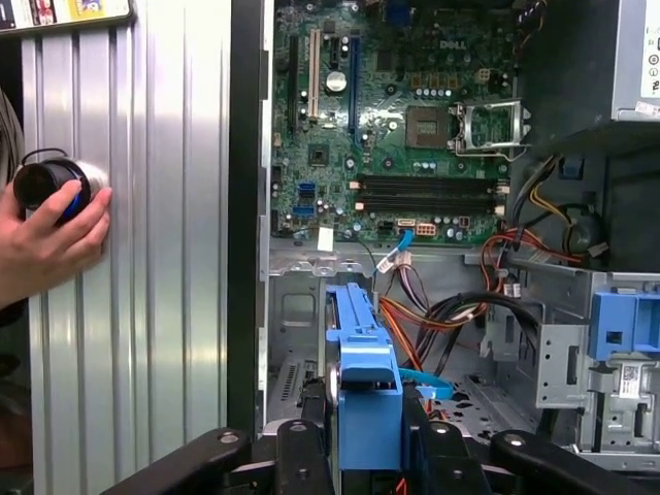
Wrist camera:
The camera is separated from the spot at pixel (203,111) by 43.2 cm.
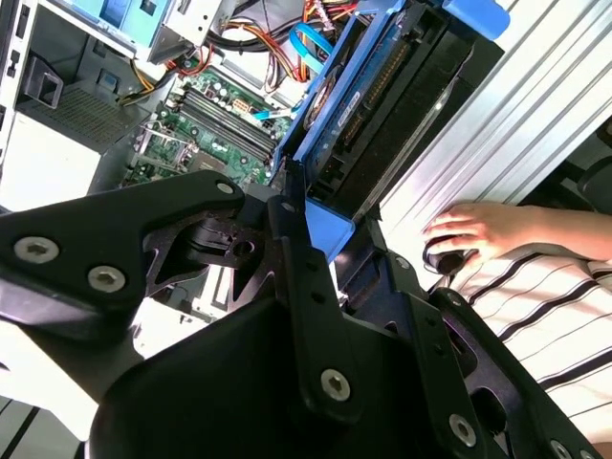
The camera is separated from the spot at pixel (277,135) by 50.1 cm.
